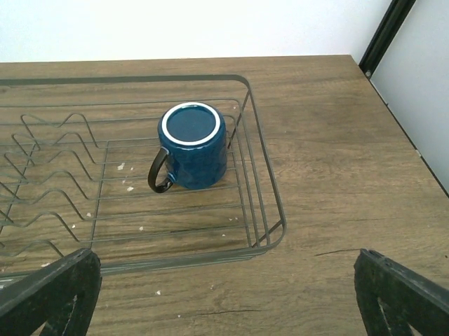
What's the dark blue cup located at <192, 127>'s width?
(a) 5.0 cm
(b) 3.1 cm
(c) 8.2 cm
(c)
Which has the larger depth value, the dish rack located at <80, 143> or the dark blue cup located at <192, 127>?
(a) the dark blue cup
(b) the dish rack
(b)
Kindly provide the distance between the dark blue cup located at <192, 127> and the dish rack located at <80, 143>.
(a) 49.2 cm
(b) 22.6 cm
(b)
